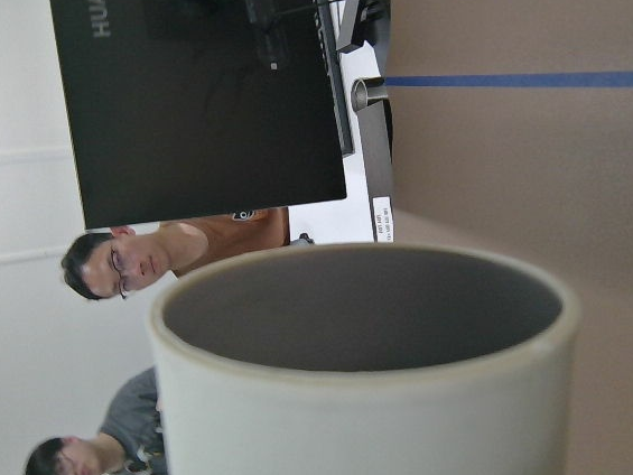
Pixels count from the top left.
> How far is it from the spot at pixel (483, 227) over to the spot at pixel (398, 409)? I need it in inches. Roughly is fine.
17 in
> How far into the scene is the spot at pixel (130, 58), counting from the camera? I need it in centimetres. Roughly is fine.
Somewhere near 59 cm.
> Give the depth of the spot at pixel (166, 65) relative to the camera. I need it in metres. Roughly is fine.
0.60 m from the camera.
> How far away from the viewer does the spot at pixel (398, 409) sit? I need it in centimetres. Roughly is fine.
Around 8 cm.
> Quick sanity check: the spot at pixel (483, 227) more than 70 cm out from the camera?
no
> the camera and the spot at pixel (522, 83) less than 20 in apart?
yes
